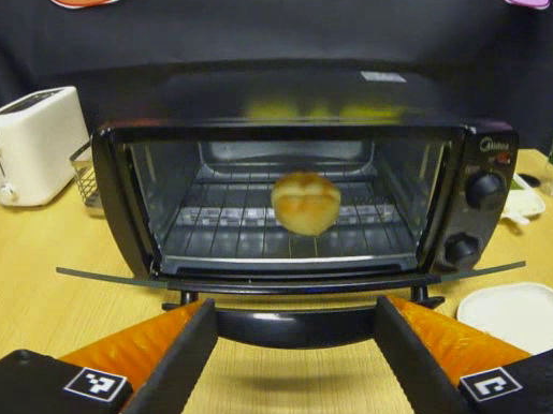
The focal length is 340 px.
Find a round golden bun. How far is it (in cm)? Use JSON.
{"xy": [305, 202], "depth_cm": 30.2}
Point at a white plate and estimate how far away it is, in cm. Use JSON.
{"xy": [523, 313], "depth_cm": 24.9}
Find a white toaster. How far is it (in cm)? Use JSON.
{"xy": [28, 131], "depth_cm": 35.5}
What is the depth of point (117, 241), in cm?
25.6
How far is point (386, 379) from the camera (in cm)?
20.8
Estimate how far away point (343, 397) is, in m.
0.20
